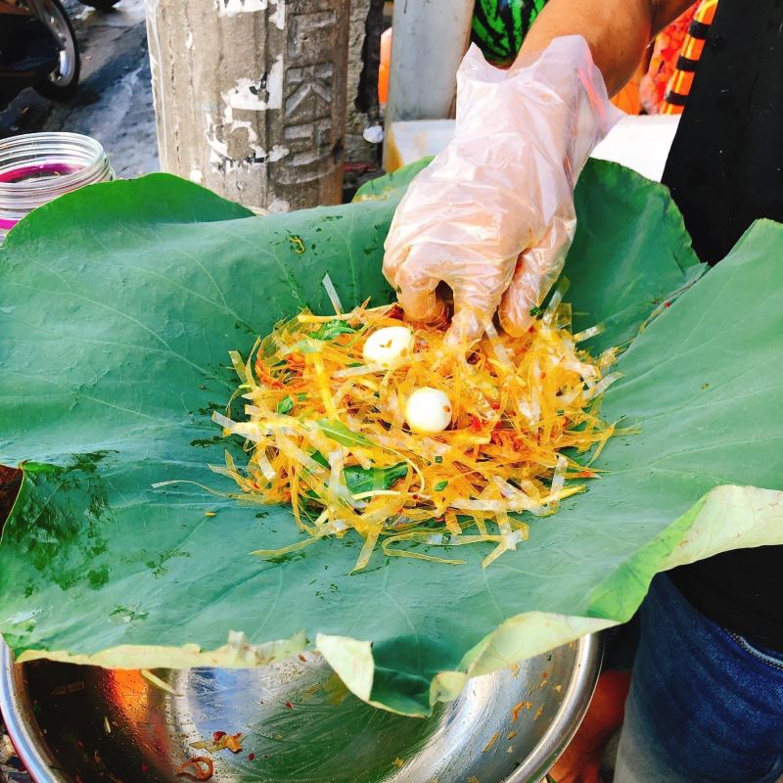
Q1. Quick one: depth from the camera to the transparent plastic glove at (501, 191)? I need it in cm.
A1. Approx. 61.5 cm.

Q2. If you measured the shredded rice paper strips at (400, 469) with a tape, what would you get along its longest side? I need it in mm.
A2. Approx. 205 mm.

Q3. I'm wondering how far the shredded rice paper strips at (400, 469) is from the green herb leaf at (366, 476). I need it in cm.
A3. Approx. 1.9 cm.

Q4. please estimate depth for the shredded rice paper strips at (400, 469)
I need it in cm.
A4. Approx. 58.2 cm.

